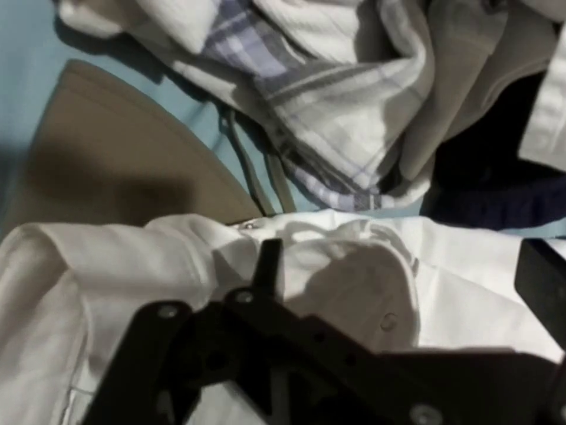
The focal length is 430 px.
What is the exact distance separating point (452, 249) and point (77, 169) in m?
0.19

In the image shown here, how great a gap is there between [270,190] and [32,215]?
9.7 cm

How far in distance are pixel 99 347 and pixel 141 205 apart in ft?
0.21

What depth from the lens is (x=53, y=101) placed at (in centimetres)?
17.6

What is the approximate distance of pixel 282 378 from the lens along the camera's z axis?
0.318 ft

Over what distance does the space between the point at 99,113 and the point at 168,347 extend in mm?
116

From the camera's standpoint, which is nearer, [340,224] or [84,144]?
[84,144]

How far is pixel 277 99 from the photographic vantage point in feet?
0.59

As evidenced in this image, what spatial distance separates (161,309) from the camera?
4.33 inches

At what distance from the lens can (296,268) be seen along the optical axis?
16.4 cm

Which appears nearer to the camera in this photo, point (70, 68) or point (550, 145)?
point (550, 145)

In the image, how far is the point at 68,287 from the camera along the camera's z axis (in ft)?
0.52

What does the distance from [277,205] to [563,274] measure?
0.13 metres

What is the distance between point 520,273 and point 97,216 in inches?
6.37

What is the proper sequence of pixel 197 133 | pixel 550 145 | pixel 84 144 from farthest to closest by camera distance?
pixel 197 133, pixel 84 144, pixel 550 145

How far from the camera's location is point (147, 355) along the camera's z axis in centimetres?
9.6

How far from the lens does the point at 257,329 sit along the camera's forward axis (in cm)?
10.2

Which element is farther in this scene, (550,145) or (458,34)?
(458,34)

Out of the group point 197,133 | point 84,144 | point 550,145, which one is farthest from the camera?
point 197,133

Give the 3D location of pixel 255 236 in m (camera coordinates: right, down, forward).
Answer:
(-0.011, 0.010, 0.180)

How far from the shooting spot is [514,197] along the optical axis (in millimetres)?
204

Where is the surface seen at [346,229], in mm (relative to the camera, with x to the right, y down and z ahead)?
(31, 8, 207)

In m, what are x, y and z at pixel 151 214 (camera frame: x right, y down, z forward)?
(-0.053, 0.001, 0.182)
